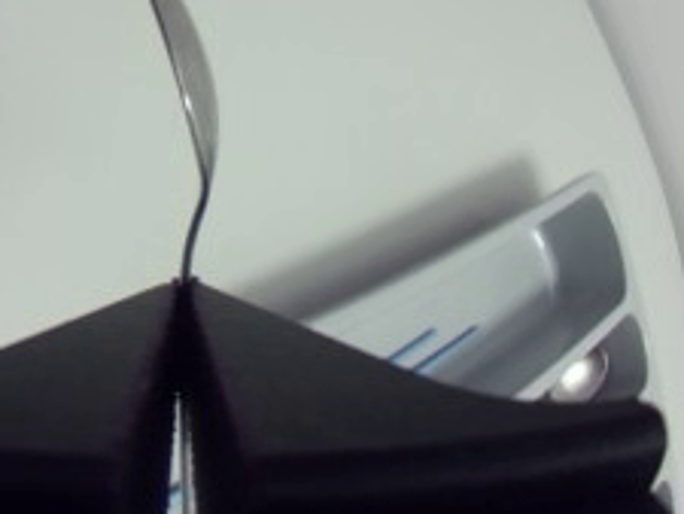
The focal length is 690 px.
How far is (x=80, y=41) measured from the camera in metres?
0.282

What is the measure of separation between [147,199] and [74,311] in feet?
0.198

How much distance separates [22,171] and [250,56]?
137 mm

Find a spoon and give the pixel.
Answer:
(183, 92)

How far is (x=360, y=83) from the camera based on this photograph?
38.7 centimetres

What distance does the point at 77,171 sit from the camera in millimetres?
274

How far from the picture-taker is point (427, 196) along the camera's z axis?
0.405m

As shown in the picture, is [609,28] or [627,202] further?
[609,28]

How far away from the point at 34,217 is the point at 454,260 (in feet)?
0.632

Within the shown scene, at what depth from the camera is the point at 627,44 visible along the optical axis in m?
0.611

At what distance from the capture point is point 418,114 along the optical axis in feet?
1.359

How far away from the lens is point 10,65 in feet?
0.850

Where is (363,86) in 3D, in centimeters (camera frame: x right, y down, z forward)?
(1.3, -9.6, 38.8)

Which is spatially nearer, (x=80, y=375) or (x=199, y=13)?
(x=80, y=375)

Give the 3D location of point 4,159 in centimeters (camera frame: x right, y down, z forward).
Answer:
(-13.6, -3.7, 25.4)

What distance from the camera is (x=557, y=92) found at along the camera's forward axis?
1.733ft

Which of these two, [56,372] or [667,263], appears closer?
[56,372]

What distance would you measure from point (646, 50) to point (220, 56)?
459 millimetres
